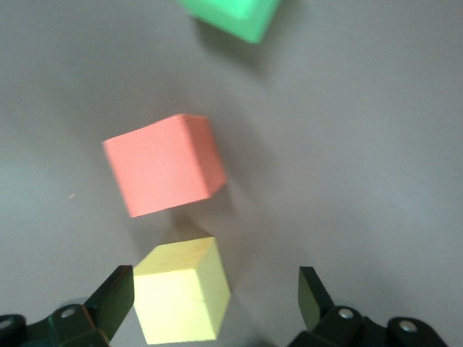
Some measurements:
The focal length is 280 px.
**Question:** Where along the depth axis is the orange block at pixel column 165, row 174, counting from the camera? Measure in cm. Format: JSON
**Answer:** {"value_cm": 19.5}

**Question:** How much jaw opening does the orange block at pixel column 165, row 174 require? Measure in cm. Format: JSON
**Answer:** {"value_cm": 8.2}

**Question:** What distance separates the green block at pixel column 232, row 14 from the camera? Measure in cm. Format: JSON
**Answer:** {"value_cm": 16.8}

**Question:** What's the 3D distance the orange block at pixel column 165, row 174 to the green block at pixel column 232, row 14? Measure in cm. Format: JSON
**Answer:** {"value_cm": 11.1}

